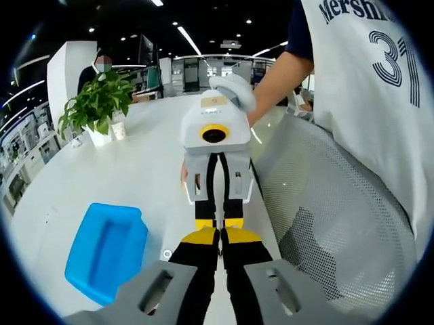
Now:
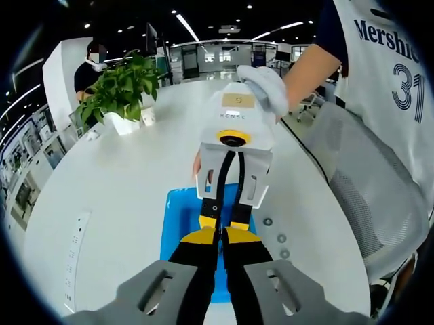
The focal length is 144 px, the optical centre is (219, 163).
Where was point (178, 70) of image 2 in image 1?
[178, 83]
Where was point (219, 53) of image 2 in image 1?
[221, 68]
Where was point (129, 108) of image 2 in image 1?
[98, 123]
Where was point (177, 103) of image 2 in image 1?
[153, 119]
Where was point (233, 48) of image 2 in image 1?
[235, 64]
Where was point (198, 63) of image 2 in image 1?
[199, 77]
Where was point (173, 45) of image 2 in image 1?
[175, 57]
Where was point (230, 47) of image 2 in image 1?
[232, 63]
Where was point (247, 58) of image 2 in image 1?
[248, 74]
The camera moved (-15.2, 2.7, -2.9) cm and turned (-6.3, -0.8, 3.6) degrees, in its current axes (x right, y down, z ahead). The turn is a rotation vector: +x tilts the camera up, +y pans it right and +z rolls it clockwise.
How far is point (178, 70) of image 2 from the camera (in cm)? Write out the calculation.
Match in image 1: (178, 83)
Lens distortion: too large to triangulate
Depth by eye ≈ 473.8 cm
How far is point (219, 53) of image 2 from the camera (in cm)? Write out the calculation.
Match in image 1: (221, 68)
Lens distortion: too large to triangulate
Depth by eye ≈ 432.2 cm
